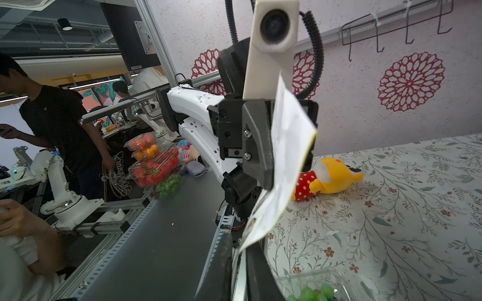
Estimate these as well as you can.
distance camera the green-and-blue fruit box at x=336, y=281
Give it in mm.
Around 307 mm.
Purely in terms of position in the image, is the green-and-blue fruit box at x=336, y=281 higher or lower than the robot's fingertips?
Lower.
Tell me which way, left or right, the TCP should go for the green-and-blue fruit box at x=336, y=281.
Right.
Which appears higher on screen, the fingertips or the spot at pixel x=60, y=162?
The spot at pixel x=60, y=162.
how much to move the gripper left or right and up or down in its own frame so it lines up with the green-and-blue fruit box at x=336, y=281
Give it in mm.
Right 176 mm / down 253 mm.
